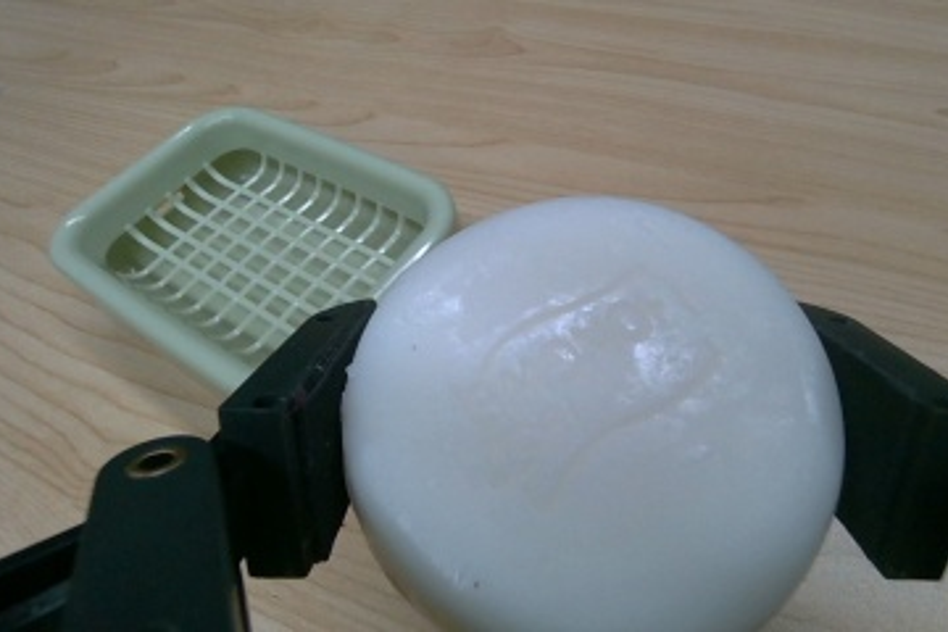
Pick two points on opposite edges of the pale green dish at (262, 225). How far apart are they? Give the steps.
True span ≈ 8.5 cm
Edges: (129, 323), (359, 151)
Span in pixels = √((359 - 129)² + (323 - 151)²) = 287 px
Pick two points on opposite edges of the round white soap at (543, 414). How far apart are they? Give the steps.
True span ≈ 6.2 cm
Edges: (343, 414), (838, 414)
Span in pixels = 838 - 343 = 495 px
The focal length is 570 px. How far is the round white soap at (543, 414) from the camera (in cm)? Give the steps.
Distance from the camera = focal length × true span / span in pixels = 570 × 6.2 / 495 = 7.1 cm
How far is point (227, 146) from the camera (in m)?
0.213
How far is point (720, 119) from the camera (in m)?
0.227
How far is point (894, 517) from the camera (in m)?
0.070
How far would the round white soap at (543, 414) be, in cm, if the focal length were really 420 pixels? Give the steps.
Distance from the camera = focal length × true span / span in pixels = 420 × 6.2 / 495 = 5.3 cm
